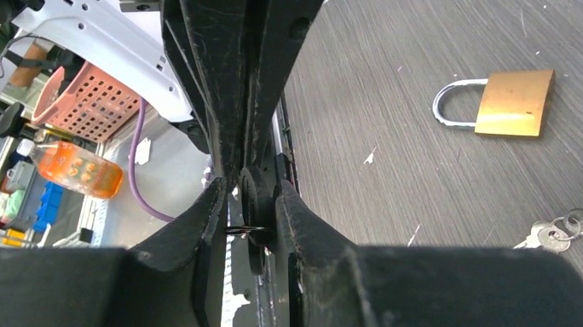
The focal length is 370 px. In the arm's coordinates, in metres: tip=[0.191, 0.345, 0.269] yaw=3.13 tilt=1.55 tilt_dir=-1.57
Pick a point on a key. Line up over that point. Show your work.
Key: at (551, 236)
Going straight down, the gripper lands at: (441, 310)
Error right in the picture: about 0.096 m
Error up in the picture: about 0.037 m
Picture right, in the arm's axes = (cos(yaw), sin(yaw)) = (cos(3.13), sin(3.13)) = (-1.000, 0.012)
Picture up, in the arm's axes = (-sin(yaw), cos(yaw)) = (-0.012, -1.000)
Move = error right * picture right + error up * picture up = 0.096 * (-1.000, 0.012) + 0.037 * (-0.012, -1.000) = (-0.096, -0.036) m
Target = tip + move = (0.191, 0.345) + (-0.096, -0.036) = (0.095, 0.309) m
Length of the move = sqrt((-0.096)^2 + (-0.036)^2) = 0.103 m
Lined up to begin with (within 0.02 m)? 0.103 >= 0.02, so no
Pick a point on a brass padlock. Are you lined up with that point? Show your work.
Brass padlock: at (516, 93)
Going straight down, the gripper lands at: (441, 310)
Error right in the picture: about 0.123 m
Error up in the picture: about 0.158 m
Picture right, in the arm's axes = (cos(yaw), sin(yaw)) = (cos(3.13), sin(3.13)) = (-1.000, 0.012)
Picture up, in the arm's axes = (-sin(yaw), cos(yaw)) = (-0.012, -1.000)
Move = error right * picture right + error up * picture up = 0.123 * (-1.000, 0.012) + 0.158 * (-0.012, -1.000) = (-0.125, -0.157) m
Target = tip + move = (0.191, 0.345) + (-0.125, -0.157) = (0.066, 0.188) m
Length of the move = sqrt((-0.125)^2 + (-0.157)^2) = 0.201 m
Lined up (within 0.02 m)? 0.201 >= 0.02, so no
